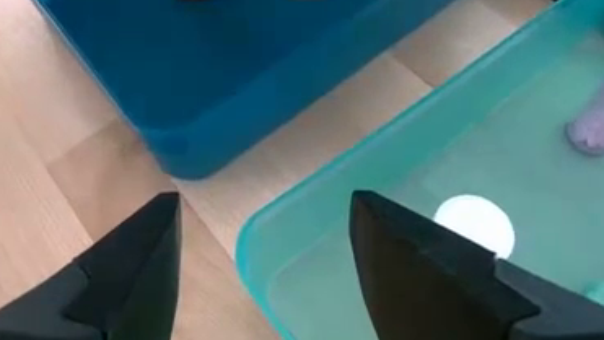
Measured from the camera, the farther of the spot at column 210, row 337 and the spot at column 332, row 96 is the spot at column 332, row 96.
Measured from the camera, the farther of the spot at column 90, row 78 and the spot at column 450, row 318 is the spot at column 90, row 78.
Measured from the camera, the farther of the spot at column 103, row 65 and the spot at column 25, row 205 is the spot at column 103, row 65.
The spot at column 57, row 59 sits 293 mm from the camera.
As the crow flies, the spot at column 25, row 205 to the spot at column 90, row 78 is 81 mm.
